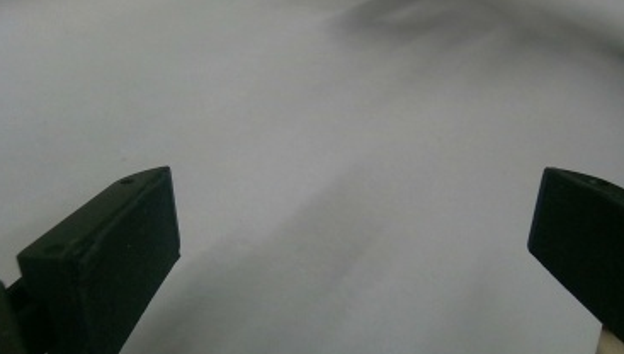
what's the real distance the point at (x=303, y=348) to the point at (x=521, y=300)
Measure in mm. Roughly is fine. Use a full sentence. Measured in 3D, the distance from the point at (x=303, y=348) to the point at (x=521, y=300) is 99 millimetres.
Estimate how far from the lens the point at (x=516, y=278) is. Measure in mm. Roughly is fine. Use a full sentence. Judging by eye, the point at (x=516, y=278) is 163 millimetres from the camera.
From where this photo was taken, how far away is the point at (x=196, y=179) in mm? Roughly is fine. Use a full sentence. The point at (x=196, y=179) lies at roughly 143 millimetres from the camera.
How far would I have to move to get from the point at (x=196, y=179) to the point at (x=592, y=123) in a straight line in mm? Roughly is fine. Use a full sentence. A string stretched from the point at (x=196, y=179) to the point at (x=592, y=123) would measure 253 millimetres.
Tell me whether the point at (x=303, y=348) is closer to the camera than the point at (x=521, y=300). Yes.
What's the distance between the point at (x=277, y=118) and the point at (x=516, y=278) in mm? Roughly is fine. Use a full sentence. From the point at (x=277, y=118) to the point at (x=516, y=278) it is 128 millimetres.
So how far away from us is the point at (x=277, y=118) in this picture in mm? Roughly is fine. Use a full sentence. Relative to the camera, the point at (x=277, y=118) sits at a depth of 169 millimetres.
